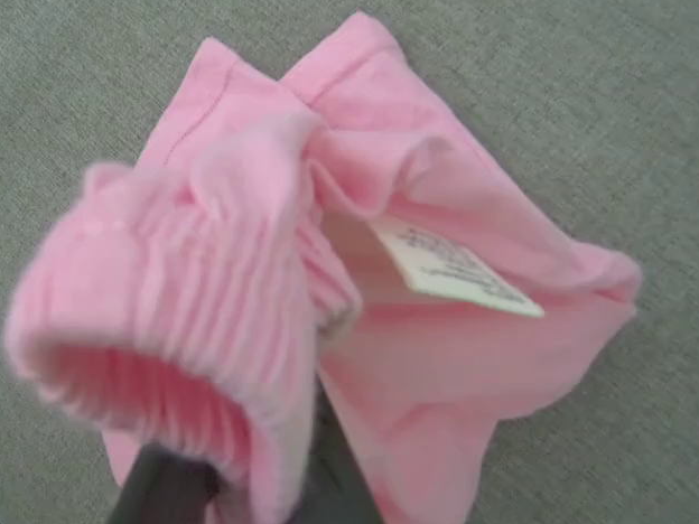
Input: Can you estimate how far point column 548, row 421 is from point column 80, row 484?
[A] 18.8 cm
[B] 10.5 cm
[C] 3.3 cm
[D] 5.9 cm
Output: A
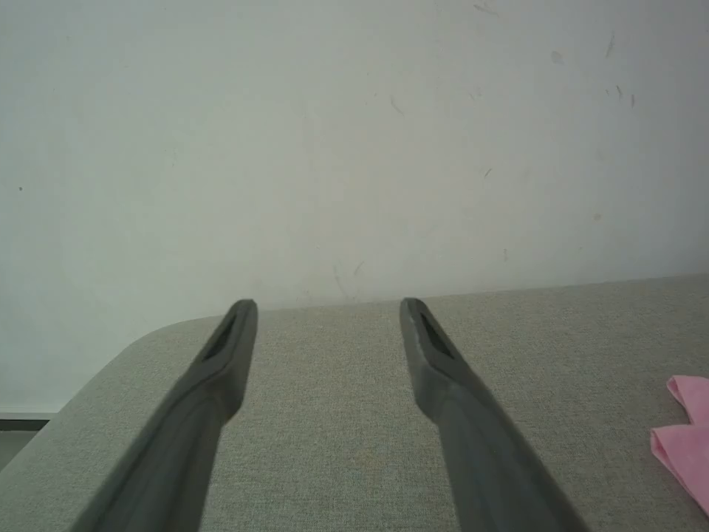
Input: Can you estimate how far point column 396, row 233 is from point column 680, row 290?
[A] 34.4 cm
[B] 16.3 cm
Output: A
